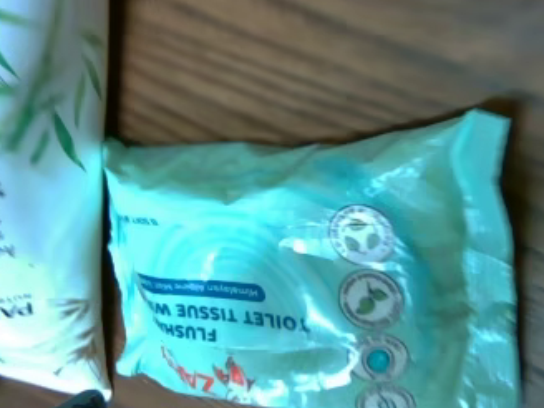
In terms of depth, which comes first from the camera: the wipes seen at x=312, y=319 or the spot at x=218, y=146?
the wipes seen at x=312, y=319
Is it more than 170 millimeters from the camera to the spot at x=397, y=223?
no
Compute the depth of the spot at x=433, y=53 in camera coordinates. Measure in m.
0.115 meters
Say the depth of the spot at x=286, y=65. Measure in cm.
13.6 centimeters
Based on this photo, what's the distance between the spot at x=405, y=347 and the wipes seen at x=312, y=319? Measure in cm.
2.2 centimeters
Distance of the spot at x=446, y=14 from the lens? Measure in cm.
11.1 centimeters
